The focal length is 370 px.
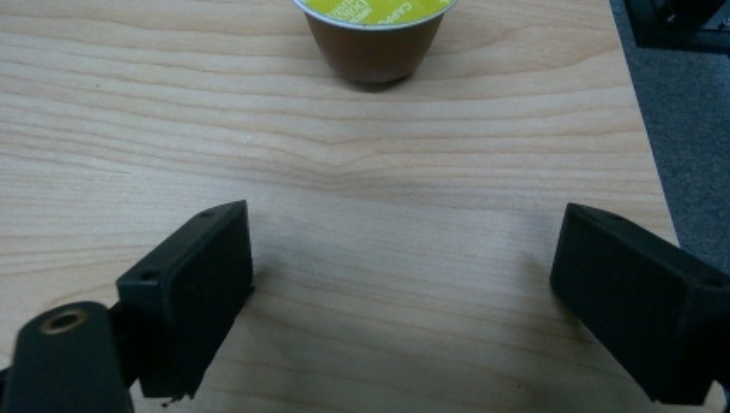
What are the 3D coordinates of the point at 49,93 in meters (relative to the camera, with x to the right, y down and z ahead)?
(-0.113, -0.041, 0.133)

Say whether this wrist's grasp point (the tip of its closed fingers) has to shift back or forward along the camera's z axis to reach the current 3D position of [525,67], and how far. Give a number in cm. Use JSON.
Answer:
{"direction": "forward", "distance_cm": 2.4}

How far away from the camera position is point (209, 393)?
88mm

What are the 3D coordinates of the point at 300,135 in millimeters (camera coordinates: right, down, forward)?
(-21, -24, 123)

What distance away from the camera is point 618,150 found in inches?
4.70

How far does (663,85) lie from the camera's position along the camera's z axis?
93.7 cm

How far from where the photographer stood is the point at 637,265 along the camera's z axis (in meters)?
0.066

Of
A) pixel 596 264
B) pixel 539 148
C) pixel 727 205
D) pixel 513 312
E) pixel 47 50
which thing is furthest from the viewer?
pixel 727 205

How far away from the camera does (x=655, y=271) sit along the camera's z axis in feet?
0.207

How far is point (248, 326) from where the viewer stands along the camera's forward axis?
95 millimetres

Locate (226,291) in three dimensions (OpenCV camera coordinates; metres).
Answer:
(-0.028, 0.017, 0.076)

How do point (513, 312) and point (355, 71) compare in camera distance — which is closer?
point (513, 312)

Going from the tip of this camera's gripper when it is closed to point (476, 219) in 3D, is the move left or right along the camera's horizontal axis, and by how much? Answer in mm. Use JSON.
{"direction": "right", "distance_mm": 24}

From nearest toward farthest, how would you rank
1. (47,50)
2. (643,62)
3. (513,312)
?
(513,312), (47,50), (643,62)

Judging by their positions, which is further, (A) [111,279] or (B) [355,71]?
(B) [355,71]

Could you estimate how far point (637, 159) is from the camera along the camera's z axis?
118 millimetres

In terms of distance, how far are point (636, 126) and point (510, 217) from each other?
0.059 meters

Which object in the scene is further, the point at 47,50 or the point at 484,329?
the point at 47,50

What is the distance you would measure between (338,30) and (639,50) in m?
1.226

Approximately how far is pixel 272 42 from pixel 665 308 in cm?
14.4

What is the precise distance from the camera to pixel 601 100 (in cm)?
12.9

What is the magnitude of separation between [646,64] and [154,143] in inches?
48.29

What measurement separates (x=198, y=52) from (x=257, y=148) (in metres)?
0.054

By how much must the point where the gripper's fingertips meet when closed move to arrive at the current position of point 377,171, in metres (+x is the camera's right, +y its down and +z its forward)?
(-0.005, -0.019, 0.004)

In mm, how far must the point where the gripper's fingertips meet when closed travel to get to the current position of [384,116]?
42

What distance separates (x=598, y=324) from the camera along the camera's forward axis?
0.075m

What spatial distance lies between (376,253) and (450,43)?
9.0 centimetres
